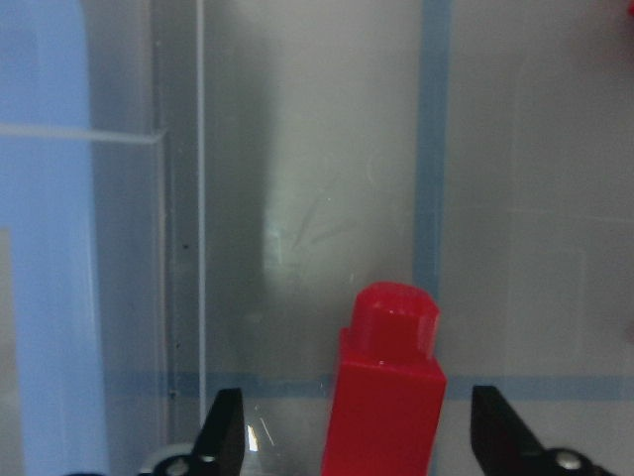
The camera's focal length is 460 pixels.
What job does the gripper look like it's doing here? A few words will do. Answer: Reaching to grasp a red object
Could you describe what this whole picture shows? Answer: A red block-like object with a narrower rounded top sits between two dark gripper fingers at the bottom of the view. The pale surface beneath is crossed by blue lines, and a clear container with a blue area stands on the left. A bit of something red also shows at the top right corner.
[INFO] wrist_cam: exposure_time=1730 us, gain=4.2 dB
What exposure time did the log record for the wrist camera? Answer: The log recorded an exposure time of 1730 us.
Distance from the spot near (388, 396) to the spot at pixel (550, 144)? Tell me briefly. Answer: The distance is about 10.1 centimeters.
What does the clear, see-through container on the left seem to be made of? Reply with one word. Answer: Plastic
